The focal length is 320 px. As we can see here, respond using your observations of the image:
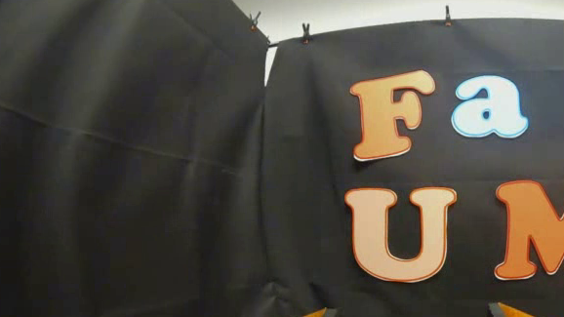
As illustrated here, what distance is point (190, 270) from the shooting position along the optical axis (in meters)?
0.696

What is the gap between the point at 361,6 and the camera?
2.289 meters

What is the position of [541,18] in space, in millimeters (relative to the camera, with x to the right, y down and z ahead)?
(889, -645, 758)

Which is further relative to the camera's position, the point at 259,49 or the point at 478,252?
the point at 259,49

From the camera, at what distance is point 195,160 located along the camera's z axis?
80.7cm

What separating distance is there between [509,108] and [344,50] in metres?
0.666

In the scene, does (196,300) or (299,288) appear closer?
(196,300)

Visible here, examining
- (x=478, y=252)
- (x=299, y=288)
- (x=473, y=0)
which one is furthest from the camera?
(x=473, y=0)

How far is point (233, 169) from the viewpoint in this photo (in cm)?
94.5

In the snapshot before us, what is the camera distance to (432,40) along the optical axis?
3.120 ft

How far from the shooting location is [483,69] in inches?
31.79

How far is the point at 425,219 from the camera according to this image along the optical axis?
775 mm

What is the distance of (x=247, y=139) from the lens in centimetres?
103.6

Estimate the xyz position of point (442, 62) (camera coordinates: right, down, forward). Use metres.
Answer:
(0.509, -0.377, 0.899)

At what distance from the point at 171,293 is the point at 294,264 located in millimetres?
440

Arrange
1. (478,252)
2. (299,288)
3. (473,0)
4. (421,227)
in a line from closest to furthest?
(478,252)
(421,227)
(299,288)
(473,0)

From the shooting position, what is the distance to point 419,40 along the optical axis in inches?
38.60

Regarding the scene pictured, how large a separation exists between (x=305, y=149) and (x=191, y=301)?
652mm

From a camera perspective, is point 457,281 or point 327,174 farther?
point 327,174

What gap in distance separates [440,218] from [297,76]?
0.794 m

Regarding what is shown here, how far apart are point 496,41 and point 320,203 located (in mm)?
874

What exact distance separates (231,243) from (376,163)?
19.97 inches

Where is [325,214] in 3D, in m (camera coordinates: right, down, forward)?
(0.133, 0.199, 0.972)
